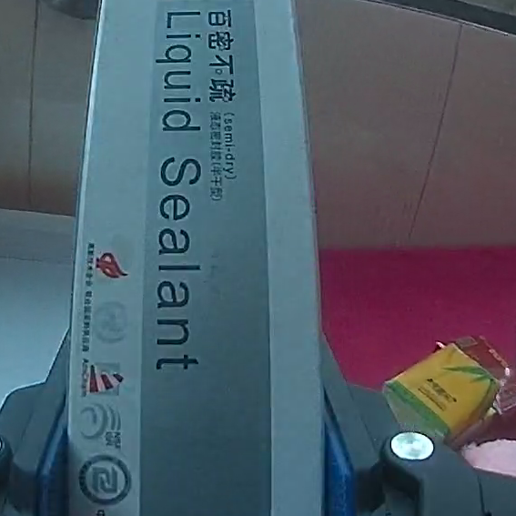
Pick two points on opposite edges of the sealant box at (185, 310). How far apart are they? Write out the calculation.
Physical size ≈ 4.2 cm
Opposite edges: (71, 309), (319, 312)
Size in pixels = √((319 - 71)² + (312 - 309)²) = 248 px
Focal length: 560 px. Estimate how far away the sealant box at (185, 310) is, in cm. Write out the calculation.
Depth = focal length × physical size / size in pixels = 560 × 4.2 / 248 = 9.5 cm
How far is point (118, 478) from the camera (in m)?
0.081
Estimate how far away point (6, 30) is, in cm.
42.6
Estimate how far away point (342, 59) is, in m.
0.488
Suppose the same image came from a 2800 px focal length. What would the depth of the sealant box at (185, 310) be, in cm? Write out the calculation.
Depth = focal length × physical size / size in pixels = 2800 × 4.2 / 248 = 47.4 cm
